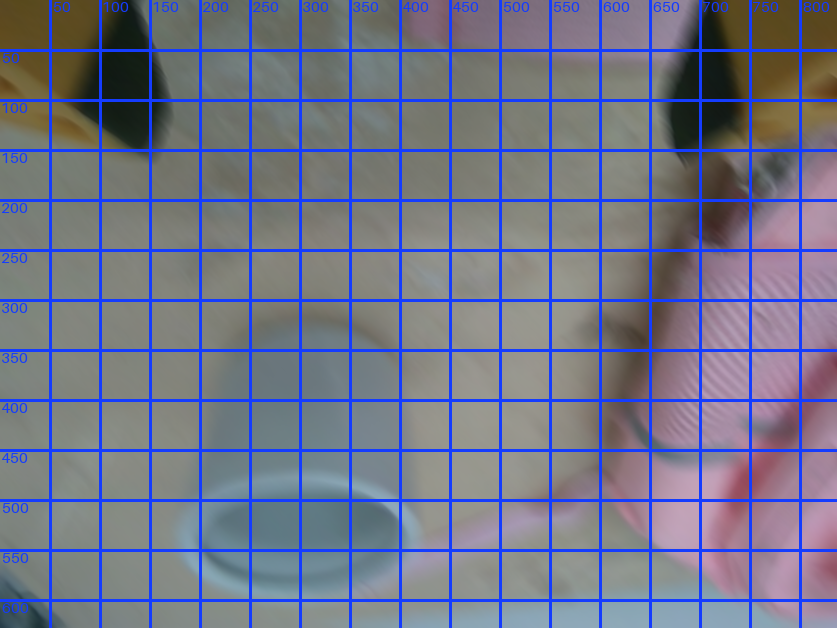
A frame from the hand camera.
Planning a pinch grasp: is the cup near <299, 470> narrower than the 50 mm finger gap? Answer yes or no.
no

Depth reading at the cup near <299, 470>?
143 mm

